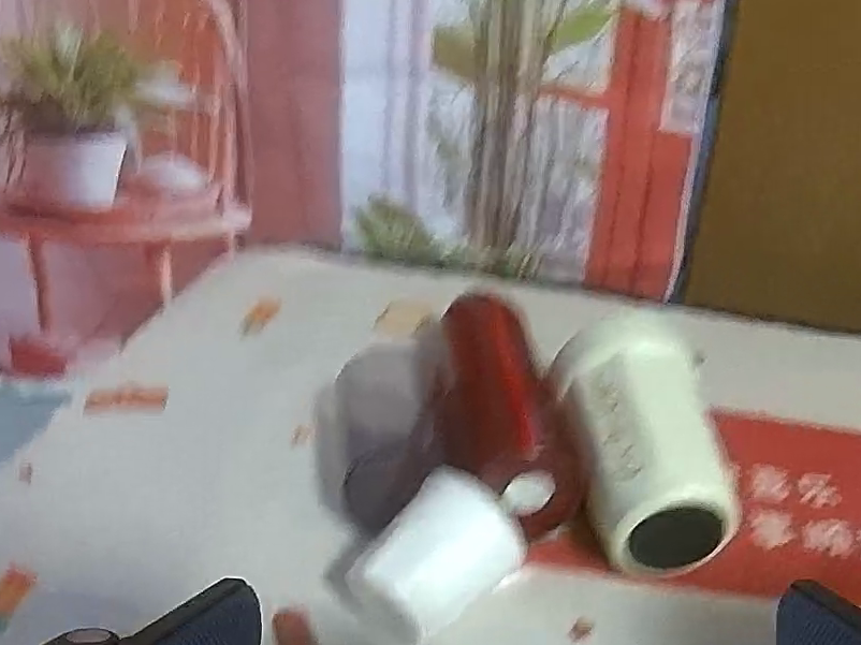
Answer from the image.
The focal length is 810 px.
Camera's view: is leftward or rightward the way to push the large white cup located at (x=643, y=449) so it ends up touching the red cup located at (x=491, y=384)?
leftward
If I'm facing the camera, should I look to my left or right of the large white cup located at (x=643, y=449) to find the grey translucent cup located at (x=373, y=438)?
right
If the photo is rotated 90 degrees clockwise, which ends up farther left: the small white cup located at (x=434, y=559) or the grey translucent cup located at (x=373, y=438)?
the small white cup
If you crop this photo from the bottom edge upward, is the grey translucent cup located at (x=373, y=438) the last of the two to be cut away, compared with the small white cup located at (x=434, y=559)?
yes
